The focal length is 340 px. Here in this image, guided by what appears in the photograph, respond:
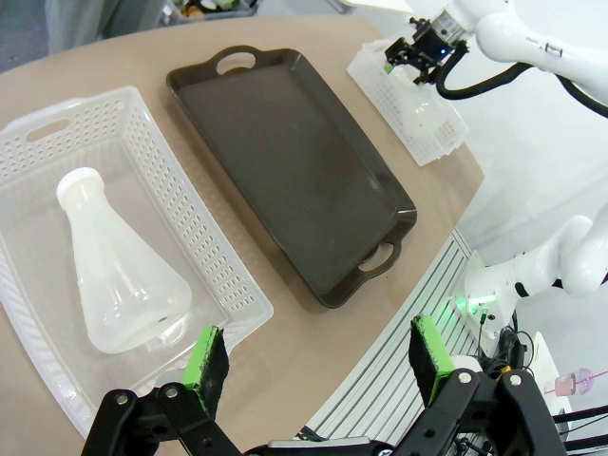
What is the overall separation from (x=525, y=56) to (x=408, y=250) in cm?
41.5

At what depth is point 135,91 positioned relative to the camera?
31.6 cm

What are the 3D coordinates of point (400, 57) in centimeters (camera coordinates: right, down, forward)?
(20.7, -37.1, 64.5)

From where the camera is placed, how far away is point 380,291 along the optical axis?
1.672 feet

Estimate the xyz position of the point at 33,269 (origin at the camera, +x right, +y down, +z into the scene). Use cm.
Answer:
(-27.0, 3.7, 27.0)

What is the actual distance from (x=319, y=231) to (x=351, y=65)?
0.401 meters

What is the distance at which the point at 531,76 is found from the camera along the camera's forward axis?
1.046 metres

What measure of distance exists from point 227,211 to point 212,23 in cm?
36.9

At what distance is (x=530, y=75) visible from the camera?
104.6 centimetres

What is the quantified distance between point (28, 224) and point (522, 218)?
66.53 inches

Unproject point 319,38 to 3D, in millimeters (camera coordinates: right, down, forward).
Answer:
(38, -431, 682)

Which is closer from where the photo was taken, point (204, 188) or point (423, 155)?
point (204, 188)

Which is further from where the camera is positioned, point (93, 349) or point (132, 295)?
point (93, 349)

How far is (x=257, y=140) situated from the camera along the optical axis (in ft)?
1.574

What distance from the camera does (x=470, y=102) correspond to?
1288mm

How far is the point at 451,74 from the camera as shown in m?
1.281

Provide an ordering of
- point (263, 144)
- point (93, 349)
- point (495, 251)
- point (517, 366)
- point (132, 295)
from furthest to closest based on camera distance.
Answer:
point (495, 251), point (517, 366), point (263, 144), point (93, 349), point (132, 295)

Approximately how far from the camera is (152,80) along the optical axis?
42.1cm

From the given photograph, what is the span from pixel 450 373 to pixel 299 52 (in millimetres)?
664

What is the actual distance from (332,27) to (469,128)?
908mm

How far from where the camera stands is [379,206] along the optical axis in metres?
0.571

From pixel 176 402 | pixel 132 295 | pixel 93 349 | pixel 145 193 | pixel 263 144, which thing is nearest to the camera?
pixel 176 402

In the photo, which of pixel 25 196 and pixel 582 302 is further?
pixel 582 302
